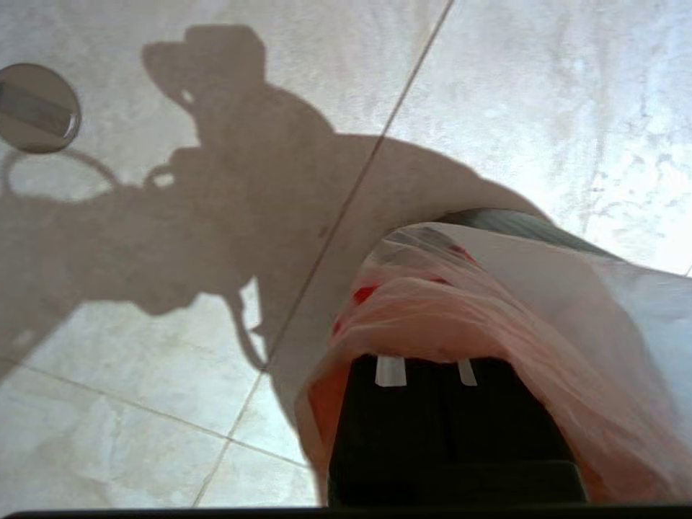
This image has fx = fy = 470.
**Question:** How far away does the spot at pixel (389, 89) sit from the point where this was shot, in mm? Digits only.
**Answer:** 359

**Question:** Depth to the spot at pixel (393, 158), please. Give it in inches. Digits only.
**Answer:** 14.5

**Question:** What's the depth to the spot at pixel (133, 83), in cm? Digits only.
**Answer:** 34.4

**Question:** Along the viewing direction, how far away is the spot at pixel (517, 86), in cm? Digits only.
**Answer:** 36.5

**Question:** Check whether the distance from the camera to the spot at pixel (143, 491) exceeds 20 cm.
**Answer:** yes

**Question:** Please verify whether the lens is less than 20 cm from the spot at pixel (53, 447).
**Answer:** no

